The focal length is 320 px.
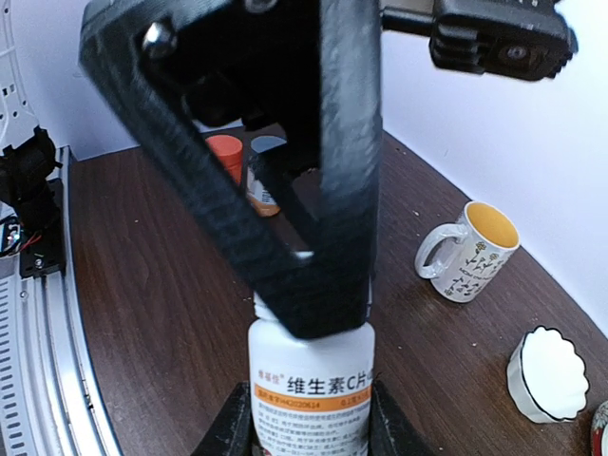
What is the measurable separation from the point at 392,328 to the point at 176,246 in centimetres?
29.2

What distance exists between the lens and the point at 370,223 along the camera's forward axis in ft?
0.17

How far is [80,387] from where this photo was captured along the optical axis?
239mm

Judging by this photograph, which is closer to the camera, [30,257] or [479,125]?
[30,257]

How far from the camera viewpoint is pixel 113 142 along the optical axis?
1.848 ft

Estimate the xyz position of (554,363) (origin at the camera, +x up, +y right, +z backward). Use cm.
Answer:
(-19.7, 35.3, -33.9)

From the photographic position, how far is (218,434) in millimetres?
61

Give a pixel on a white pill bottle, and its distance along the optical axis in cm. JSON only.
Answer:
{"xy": [309, 400], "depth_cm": 6.2}

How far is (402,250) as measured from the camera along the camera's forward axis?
1.544 ft

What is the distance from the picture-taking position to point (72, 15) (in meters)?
0.35

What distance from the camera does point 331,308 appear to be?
5.7cm

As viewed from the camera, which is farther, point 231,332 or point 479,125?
point 479,125

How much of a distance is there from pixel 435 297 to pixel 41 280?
52.5 cm

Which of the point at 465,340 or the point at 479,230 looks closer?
the point at 465,340

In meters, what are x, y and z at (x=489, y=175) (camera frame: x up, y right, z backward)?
(0.106, 0.381, -0.600)

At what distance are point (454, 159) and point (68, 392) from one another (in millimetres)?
780

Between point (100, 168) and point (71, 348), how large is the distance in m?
0.33

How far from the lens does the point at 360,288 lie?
0.182 feet
